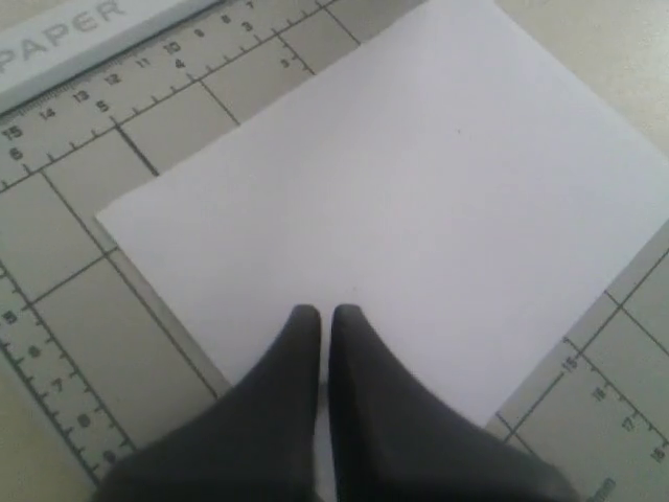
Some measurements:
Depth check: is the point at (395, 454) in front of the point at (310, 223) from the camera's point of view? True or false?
true

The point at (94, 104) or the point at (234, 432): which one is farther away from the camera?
point at (94, 104)

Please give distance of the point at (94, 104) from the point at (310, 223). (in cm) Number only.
7.0

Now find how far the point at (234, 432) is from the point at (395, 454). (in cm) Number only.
2.0

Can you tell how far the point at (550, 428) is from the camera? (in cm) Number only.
13.0

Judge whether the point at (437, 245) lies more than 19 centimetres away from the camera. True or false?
false

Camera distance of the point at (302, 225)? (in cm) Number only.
14.2

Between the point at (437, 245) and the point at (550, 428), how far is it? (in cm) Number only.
5.4

